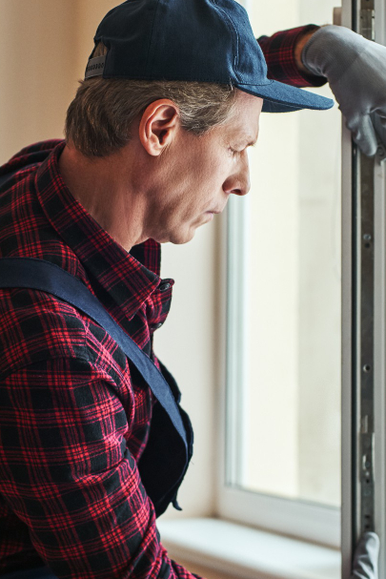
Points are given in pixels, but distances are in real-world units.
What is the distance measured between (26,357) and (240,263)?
0.90 metres

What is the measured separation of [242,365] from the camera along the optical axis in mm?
1616

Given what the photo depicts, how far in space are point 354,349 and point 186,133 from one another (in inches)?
13.9

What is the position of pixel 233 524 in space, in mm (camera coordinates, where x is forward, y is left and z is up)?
(1549, -80, -453)

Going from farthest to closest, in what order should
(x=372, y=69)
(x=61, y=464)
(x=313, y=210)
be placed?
(x=313, y=210) > (x=372, y=69) > (x=61, y=464)

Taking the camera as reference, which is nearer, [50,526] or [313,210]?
[50,526]

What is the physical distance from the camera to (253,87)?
0.87 metres

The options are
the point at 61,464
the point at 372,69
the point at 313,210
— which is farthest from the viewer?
the point at 313,210

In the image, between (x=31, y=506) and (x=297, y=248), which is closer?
(x=31, y=506)

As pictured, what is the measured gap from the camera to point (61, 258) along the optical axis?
856 millimetres

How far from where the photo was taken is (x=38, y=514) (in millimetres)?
810

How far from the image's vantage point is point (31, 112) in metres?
1.58

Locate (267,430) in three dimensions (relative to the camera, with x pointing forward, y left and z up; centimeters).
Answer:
(163, -15, -29)

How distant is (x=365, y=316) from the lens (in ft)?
3.30

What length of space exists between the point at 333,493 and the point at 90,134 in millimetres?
930

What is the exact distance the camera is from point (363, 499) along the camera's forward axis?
103 cm

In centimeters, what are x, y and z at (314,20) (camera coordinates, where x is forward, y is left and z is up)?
(149, -23, 51)

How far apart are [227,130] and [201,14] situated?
0.13m

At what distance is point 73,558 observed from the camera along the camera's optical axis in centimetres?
81

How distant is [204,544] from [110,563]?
1.97 ft

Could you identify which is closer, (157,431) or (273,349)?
(157,431)

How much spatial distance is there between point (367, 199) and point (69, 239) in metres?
0.38

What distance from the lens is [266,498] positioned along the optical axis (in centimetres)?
150
